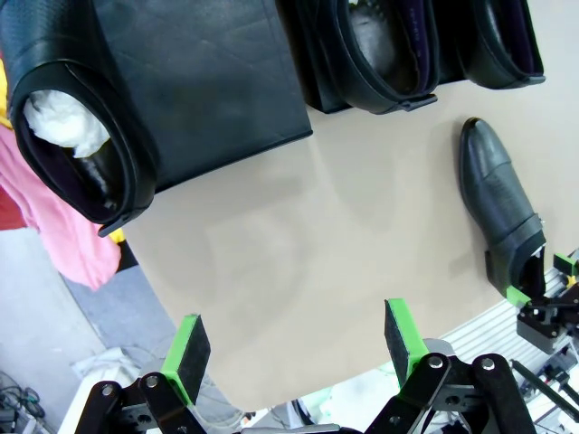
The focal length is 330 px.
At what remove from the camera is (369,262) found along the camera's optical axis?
40.6 centimetres

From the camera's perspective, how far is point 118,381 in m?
1.358

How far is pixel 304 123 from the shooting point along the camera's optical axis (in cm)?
28.2

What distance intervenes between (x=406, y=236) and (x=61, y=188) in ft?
1.240

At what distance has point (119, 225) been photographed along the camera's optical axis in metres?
0.194

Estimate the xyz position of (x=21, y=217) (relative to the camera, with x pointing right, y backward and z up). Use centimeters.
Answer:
(-71.0, -65.3, 1.4)

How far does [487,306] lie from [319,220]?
0.336 metres

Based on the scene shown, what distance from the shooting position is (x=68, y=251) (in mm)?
772

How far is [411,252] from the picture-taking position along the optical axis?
41.1cm

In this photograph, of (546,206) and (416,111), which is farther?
(546,206)

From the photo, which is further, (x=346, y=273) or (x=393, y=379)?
(x=393, y=379)

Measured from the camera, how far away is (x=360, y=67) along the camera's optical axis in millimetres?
197

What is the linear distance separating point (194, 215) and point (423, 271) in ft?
1.005

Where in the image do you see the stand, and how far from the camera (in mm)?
[212,81], 247 mm

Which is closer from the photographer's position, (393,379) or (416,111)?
(416,111)

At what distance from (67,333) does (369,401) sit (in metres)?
1.548

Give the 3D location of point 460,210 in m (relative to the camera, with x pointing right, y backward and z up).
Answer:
(0.229, -0.404, 0.017)

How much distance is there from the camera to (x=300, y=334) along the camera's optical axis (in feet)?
1.391
